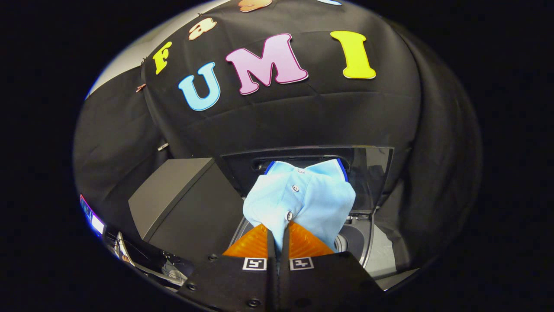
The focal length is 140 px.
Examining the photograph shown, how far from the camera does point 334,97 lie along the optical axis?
533 millimetres

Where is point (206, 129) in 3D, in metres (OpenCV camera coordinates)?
(-0.475, -0.240, 0.812)

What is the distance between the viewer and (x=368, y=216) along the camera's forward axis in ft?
0.912

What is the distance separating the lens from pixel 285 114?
64.9 centimetres

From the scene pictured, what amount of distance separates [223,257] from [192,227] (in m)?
0.289

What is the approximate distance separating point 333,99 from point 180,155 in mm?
1211

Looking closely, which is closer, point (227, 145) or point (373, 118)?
point (373, 118)

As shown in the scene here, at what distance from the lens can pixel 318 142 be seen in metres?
0.707

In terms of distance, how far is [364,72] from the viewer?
0.406 m

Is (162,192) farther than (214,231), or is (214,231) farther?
(214,231)

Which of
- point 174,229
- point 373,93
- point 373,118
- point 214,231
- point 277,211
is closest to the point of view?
point 277,211

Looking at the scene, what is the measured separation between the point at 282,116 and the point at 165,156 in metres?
1.061

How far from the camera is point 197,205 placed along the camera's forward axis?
289 mm

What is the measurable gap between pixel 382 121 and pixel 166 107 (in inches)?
54.33

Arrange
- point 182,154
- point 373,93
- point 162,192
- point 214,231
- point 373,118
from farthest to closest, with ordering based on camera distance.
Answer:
point 182,154, point 373,118, point 373,93, point 214,231, point 162,192

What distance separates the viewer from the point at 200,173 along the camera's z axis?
0.994 feet

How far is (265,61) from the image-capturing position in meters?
0.480

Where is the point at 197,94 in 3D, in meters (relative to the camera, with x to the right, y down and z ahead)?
(-0.493, -0.463, 0.646)

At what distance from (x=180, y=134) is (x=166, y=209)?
3.031 ft

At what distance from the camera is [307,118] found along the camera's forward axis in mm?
637

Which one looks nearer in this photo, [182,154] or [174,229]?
[174,229]

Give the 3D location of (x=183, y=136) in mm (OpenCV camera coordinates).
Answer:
(-739, -224, 893)

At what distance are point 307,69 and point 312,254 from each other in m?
0.665
